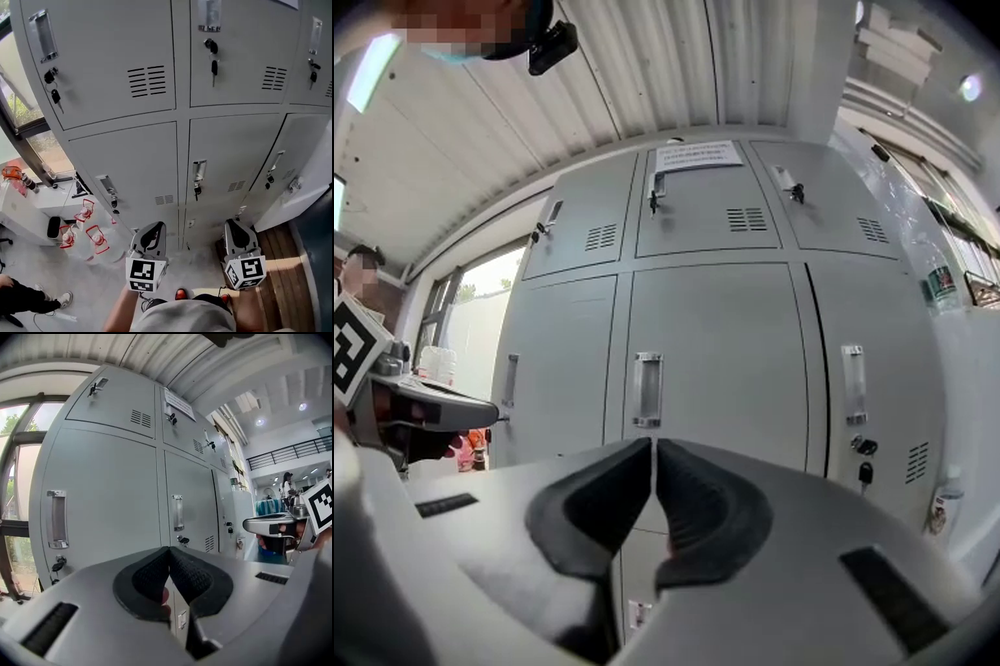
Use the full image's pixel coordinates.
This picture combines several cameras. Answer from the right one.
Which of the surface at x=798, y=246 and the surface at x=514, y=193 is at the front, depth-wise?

surface at x=798, y=246

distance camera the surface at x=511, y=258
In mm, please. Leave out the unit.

1556

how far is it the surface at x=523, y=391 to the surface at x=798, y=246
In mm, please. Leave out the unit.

561

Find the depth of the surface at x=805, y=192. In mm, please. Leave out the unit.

326

